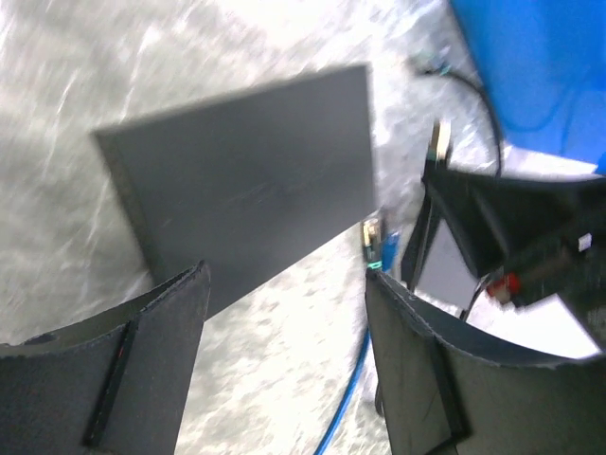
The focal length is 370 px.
The similar black slab at (244, 180) on the left side of the tool?
a) Yes
b) No
a
Forward gap along the gripper's pointing direction between gripper tips and the similar black slab at (244, 180)?
a) 9.7 centimeters
b) 5.4 centimeters
c) 17.5 centimeters
b
